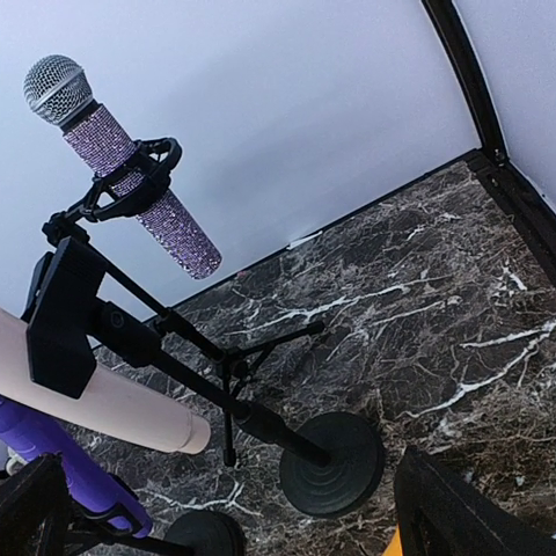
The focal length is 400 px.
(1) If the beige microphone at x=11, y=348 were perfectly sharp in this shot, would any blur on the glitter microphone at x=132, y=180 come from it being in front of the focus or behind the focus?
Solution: Behind the focus
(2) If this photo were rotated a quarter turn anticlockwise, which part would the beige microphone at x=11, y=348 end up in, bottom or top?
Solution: Bottom
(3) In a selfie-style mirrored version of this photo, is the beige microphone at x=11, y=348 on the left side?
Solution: No
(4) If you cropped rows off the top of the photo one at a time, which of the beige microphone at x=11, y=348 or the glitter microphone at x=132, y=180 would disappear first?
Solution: The glitter microphone
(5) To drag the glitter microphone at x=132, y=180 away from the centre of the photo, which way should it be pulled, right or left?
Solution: Left
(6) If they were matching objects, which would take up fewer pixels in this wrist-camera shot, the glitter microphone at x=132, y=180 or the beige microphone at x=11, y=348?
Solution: The glitter microphone
